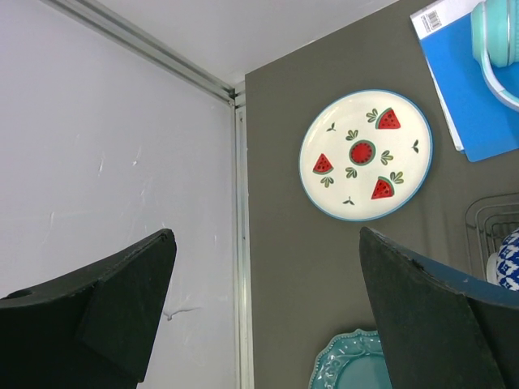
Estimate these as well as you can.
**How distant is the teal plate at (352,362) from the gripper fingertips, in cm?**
38.9 centimetres

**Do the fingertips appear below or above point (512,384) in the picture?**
Above

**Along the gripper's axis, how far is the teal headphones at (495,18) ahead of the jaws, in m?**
0.298 metres

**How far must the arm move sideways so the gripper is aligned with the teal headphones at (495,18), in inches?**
Right 10.0 inches

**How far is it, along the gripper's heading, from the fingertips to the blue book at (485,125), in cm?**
24.9 centimetres

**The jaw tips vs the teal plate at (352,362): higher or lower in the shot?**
Higher

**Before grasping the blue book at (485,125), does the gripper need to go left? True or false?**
False

